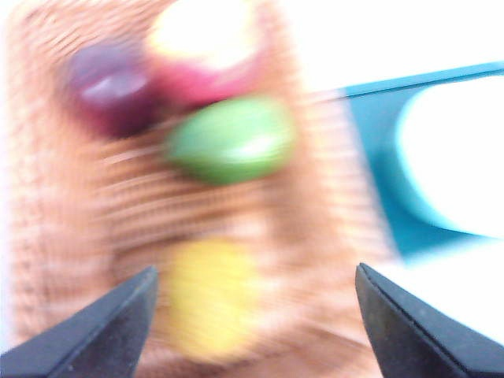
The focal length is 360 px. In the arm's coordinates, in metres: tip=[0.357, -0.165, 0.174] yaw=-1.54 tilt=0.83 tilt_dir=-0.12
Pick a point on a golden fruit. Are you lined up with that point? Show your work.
Golden fruit: at (211, 295)
Going straight down, the gripper lands at: (234, 313)
Offset right in the picture: about -0.014 m
Offset up in the picture: about 0.008 m
Picture right, in the arm's axes = (cos(yaw), sin(yaw)) = (cos(-1.54), sin(-1.54)) = (0.031, -1.000)
Picture up, in the arm's axes = (-sin(yaw), cos(yaw)) = (1.000, 0.031)
Move = offset right * picture right + offset up * picture up = -0.014 * (0.031, -1.000) + 0.008 * (1.000, 0.031) = (0.008, 0.014) m
Target = tip + move = (0.357, -0.165) + (0.008, 0.014) = (0.365, -0.151) m
Length of the move = sqrt(0.008^2 + 0.014^2) = 0.016 m
Lined up (within 0.02 m)? 0.016 < 0.02, so yes
